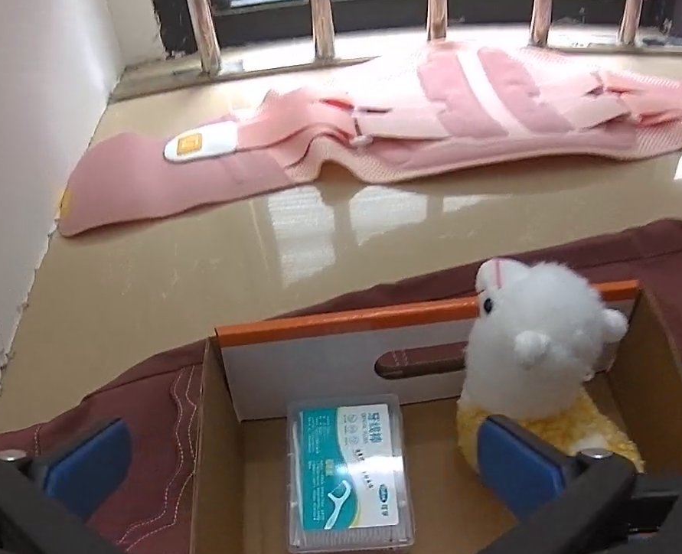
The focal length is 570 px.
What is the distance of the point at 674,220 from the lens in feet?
1.250

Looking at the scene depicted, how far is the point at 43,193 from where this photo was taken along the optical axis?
44.8 cm

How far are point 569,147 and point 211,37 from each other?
15.59 inches

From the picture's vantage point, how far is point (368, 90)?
1.835 ft

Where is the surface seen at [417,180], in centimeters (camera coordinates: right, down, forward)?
(6.3, -7.8, 46.4)

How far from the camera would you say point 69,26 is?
51.2 cm

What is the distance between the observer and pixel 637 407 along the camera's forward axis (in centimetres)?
28.2

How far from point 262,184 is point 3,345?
0.245 meters

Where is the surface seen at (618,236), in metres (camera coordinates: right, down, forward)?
(0.199, -0.029, 0.376)

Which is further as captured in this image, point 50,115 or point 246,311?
point 50,115

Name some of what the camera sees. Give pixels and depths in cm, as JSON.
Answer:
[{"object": "cardboard box", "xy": [218, 440], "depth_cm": 25.4}, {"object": "floss-pick case", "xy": [352, 482], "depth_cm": 25.5}]

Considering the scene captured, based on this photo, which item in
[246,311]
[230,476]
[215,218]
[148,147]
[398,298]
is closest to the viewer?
[230,476]

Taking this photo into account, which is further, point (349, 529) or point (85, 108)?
point (85, 108)

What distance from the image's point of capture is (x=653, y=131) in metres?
0.498

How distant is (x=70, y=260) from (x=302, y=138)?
0.224 metres

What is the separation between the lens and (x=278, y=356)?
27.7cm

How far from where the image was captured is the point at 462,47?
0.591 meters
